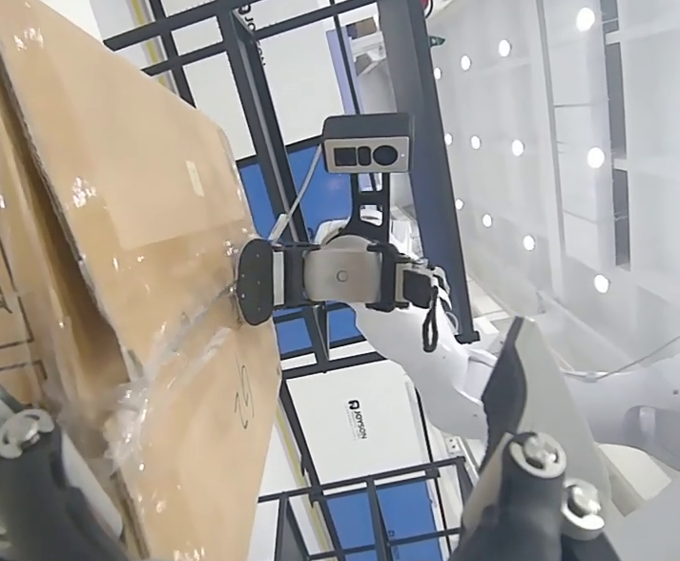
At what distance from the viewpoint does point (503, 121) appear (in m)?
5.312

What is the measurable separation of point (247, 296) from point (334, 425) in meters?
3.246

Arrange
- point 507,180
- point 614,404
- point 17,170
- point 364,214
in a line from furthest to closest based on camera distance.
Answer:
point 507,180 > point 614,404 > point 364,214 > point 17,170

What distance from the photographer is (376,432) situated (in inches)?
133.82

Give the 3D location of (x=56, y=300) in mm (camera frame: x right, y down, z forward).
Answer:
(-75, 5, 113)

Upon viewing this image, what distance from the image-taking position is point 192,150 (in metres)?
0.258

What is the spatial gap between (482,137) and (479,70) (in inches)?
28.84

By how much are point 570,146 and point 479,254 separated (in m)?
1.564

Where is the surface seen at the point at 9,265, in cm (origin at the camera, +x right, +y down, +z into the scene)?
(-8.6, -0.4, 11.0)

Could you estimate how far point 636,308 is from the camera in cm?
487.8

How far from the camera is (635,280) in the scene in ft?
15.503

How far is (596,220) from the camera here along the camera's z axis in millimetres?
4874

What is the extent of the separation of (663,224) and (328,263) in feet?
16.769

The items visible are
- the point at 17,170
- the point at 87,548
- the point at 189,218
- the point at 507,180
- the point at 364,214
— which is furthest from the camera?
the point at 507,180

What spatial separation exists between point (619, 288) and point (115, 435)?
568.1 cm

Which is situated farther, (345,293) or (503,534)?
(345,293)

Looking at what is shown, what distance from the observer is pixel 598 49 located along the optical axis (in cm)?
443.3

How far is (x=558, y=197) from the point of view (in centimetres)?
502.9

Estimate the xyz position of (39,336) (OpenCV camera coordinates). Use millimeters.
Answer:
(-79, 14, 110)

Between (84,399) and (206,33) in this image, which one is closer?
(84,399)

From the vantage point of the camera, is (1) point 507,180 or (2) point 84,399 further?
(1) point 507,180

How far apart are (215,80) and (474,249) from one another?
4.108m

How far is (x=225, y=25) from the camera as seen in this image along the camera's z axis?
2.708 feet
